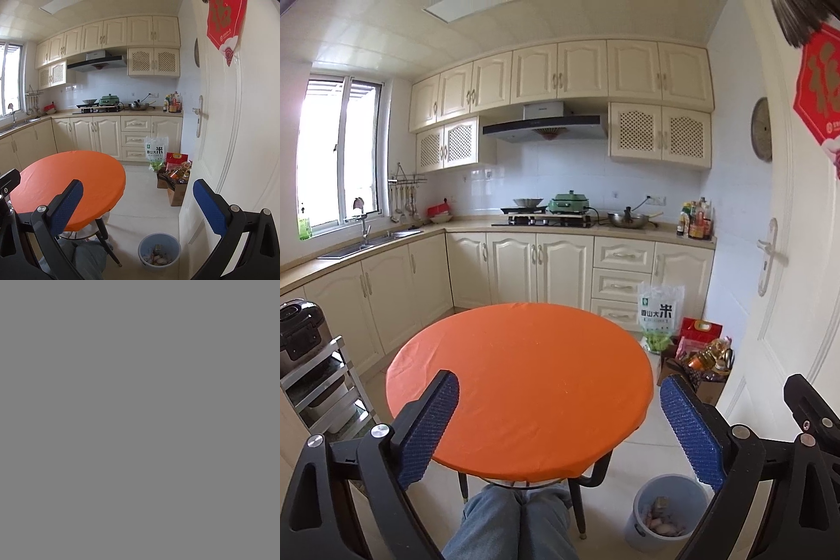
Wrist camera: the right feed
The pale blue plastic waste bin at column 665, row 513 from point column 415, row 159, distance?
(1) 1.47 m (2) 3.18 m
(2)
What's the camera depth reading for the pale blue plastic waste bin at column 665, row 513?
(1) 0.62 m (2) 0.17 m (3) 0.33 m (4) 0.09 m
(1)
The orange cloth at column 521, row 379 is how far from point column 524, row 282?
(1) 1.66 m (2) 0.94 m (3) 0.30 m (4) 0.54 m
(1)
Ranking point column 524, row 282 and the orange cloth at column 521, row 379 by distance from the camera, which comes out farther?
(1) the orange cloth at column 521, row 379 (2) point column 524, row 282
(2)
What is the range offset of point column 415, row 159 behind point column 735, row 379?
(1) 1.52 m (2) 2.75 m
(1)
